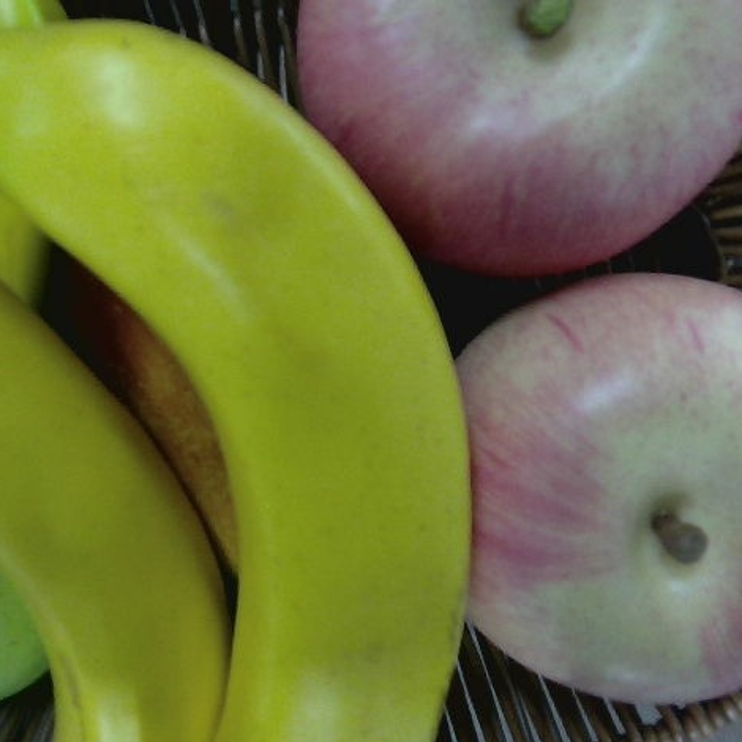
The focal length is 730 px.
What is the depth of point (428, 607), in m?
0.12
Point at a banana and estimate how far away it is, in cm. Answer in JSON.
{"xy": [144, 150], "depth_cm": 9.4}
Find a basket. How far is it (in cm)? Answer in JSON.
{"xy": [738, 236], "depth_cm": 17.5}
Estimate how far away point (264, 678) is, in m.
0.12
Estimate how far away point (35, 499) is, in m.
0.12
